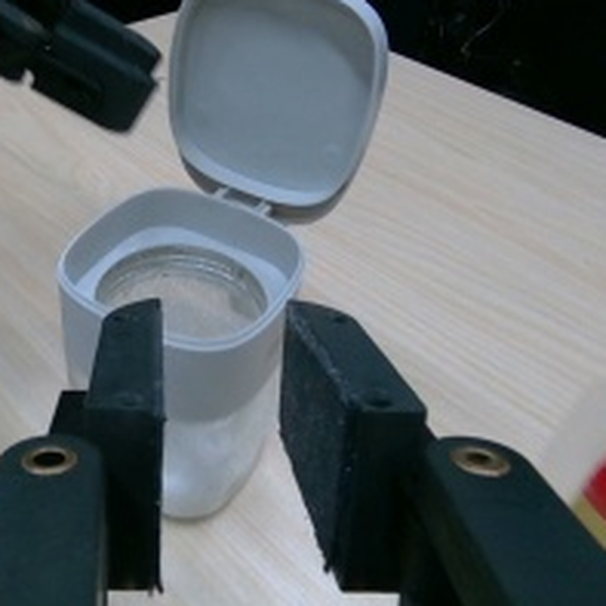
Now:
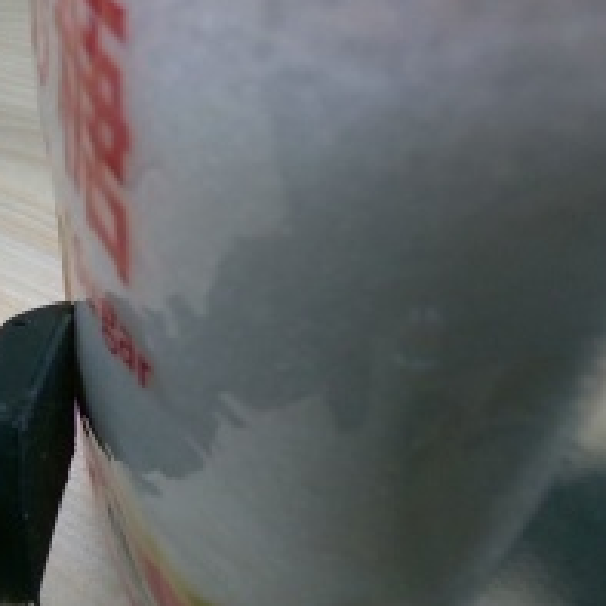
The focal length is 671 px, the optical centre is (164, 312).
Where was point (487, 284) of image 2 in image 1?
out of view
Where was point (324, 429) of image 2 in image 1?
out of view
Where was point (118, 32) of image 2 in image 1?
out of view
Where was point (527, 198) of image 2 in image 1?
out of view
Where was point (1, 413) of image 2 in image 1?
on the gripper
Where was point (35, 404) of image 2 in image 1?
on the gripper
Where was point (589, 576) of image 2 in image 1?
out of view
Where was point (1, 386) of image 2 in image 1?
on the gripper
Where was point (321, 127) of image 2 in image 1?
out of view
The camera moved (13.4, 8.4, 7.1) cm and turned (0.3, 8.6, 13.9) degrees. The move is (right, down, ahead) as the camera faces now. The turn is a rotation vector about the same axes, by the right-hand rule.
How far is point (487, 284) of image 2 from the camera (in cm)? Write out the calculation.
Same point in image 1: out of view, so can't triangulate
Depth ≈ 4.7 cm
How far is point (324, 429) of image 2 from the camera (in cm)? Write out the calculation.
Same point in image 1: out of view, so can't triangulate
Depth ≈ 5.7 cm
